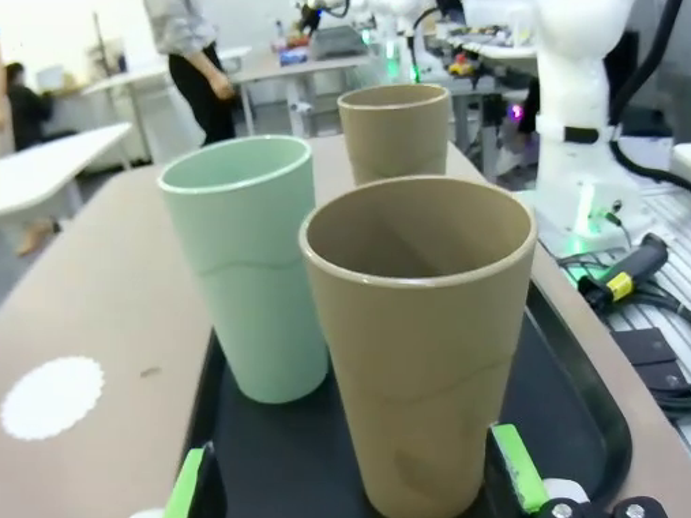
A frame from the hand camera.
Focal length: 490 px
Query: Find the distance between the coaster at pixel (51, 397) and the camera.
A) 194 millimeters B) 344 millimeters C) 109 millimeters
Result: B
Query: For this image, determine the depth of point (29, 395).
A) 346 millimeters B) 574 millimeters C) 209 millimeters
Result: A
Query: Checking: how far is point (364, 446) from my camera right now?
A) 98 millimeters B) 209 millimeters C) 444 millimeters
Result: B
